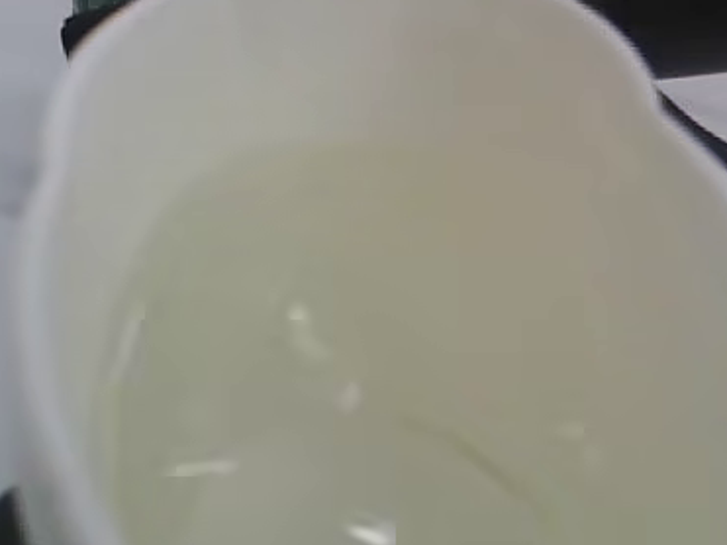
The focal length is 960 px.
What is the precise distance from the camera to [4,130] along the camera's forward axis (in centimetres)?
28.7

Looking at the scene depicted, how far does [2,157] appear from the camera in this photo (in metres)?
0.277

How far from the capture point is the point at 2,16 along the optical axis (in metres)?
0.338

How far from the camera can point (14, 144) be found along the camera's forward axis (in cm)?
28.3

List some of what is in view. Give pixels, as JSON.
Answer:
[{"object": "cup", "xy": [451, 342]}]
